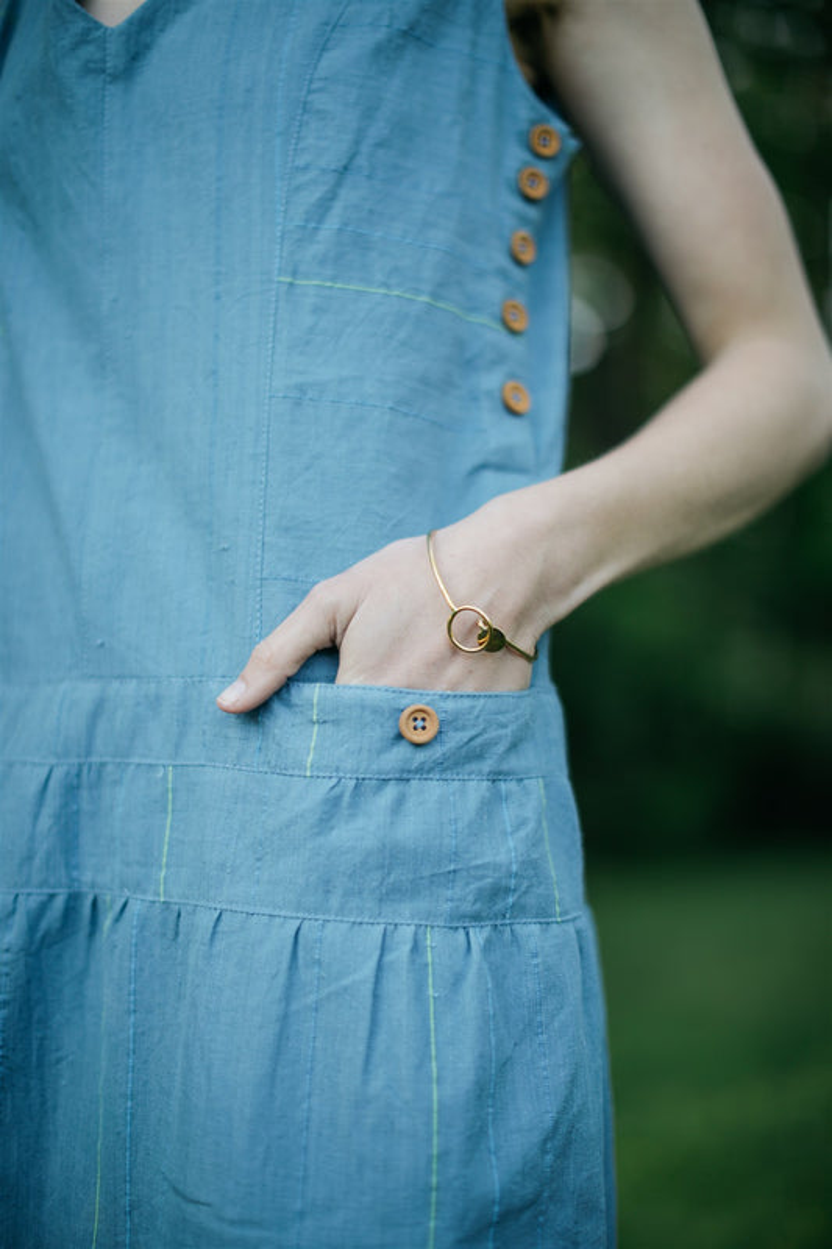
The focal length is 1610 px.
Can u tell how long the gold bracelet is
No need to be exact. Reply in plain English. 62 millimeters, roughly.
